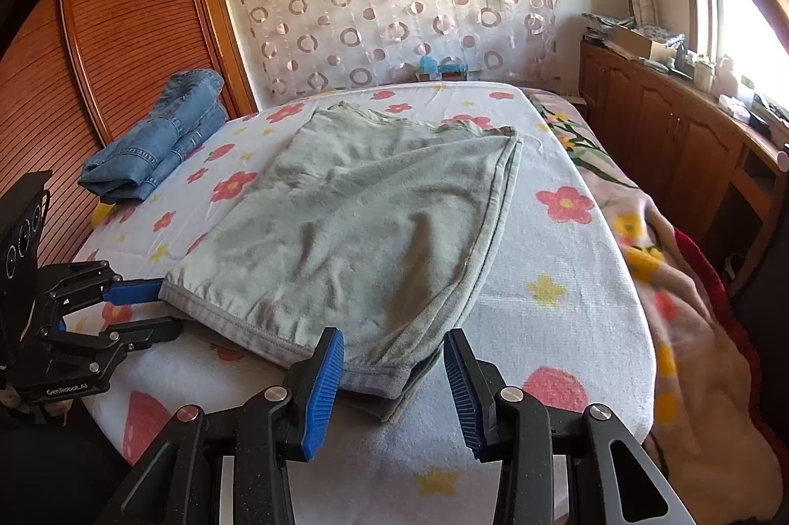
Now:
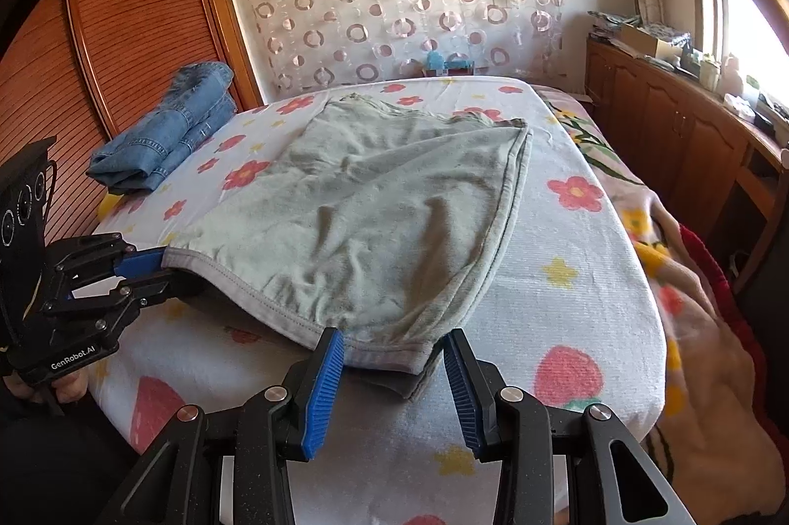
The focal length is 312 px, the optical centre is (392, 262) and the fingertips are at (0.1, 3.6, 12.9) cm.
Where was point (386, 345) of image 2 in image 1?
[364, 367]
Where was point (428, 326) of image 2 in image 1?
[407, 350]
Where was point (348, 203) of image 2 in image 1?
[332, 219]
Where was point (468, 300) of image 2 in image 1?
[449, 322]
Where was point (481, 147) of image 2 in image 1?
[468, 157]
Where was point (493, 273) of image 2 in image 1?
[477, 292]
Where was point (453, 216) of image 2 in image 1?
[437, 232]
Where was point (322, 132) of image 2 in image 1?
[309, 143]
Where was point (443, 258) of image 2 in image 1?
[425, 278]
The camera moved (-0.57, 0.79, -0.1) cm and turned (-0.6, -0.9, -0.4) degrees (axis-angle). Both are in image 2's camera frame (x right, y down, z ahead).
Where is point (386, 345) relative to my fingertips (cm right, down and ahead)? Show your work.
Match in image 1: (364, 367)
Lens distortion: too large to triangulate
Depth by eye ≈ 12.5 cm
Right of the camera = (x - centre x) × depth / focal length = (386 - 392) × 12.5 / 312 = -0.2 cm
Down from the camera = (y - centre y) × depth / focal length = (345 - 262) × 12.5 / 312 = 3.3 cm
Offset = (right, down, depth) - fingertips = (-0.2, 3.3, 12.5) - (0.1, 3.6, 12.9) = (-0.3, -0.3, -0.4) cm
Between the fingers? yes
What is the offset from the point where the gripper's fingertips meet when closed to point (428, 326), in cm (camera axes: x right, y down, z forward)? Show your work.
Match in image 1: (407, 350)
Lens distortion: small
Without the rotation = (407, 350) rotated by (0.6, 0.9, 0.4) degrees = (411, 347)
Disparity in y = 347 - 326 = 21 px
Pixels from centre = 347 - 262 = 85 px
Depth = (focal length × move down - pixels from centre × move ahead) / disparity = (312 × 0.79 - 85 × (-0.1)) / 21 = (246.48 - (-8.5)) / 21 = 254.98 / 21 = 12.1 cm
Right of the camera = (x - centre x) × depth / focal length = (428 - 392) × 12.1 / 312 = 1.4 cm
Down from the camera = (y - centre y) × depth / focal length = (326 - 262) × 12.1 / 312 = 2.5 cm
Offset = (right, down, depth) - fingertips = (1.4, 2.5, 12.1) - (0.1, 3.6, 12.9) = (1.3, -1.1, -0.8) cm
Between the fingers? maybe
